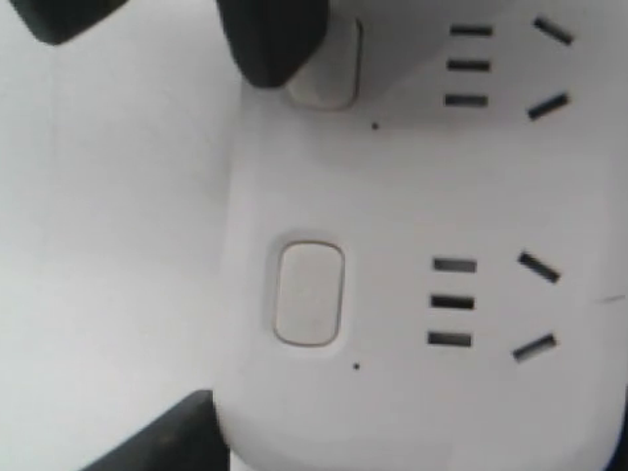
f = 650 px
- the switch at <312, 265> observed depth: 4 inches
